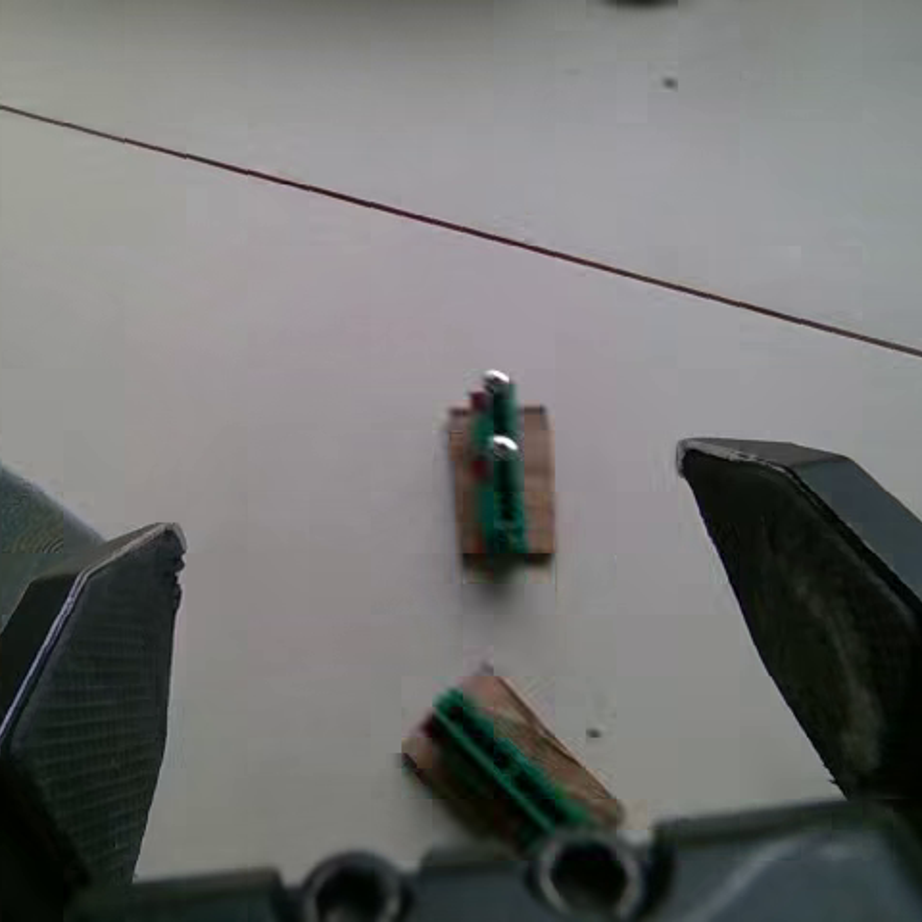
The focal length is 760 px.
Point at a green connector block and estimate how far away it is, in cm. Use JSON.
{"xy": [488, 763], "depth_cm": 16.8}
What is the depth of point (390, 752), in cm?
17.6
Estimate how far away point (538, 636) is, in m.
0.186
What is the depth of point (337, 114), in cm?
27.4
